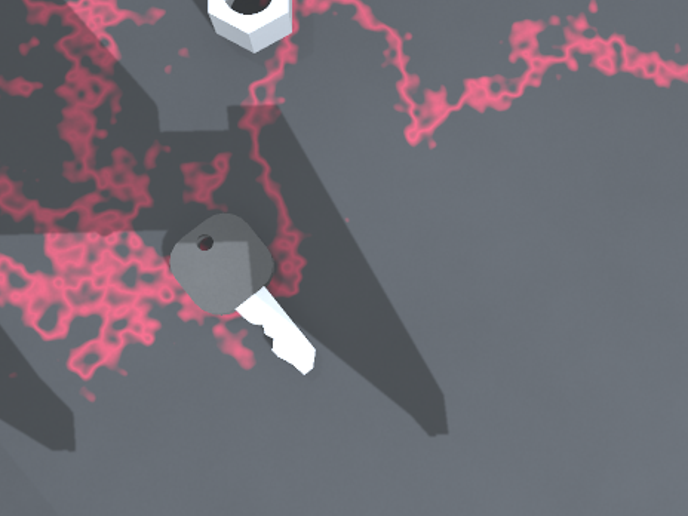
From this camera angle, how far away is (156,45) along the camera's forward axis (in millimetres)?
181

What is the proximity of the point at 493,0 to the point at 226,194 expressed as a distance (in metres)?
0.086

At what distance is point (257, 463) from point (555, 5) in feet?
0.455

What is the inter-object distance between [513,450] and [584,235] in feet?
0.183

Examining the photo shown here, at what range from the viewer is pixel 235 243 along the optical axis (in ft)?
0.550

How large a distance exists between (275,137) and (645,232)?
96 mm

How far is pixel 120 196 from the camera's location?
0.174 m

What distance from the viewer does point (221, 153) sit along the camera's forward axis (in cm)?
17.6

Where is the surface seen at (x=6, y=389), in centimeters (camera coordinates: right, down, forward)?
(-7.9, 3.1, 16.6)

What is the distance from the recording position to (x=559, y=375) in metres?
0.164

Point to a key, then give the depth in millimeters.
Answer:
[237,282], 166 millimeters

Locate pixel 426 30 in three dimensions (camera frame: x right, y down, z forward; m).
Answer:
(0.021, -0.059, 0.181)

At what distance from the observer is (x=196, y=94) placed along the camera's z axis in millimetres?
179

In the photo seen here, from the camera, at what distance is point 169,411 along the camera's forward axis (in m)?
0.164

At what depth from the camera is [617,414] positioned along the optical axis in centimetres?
16.2
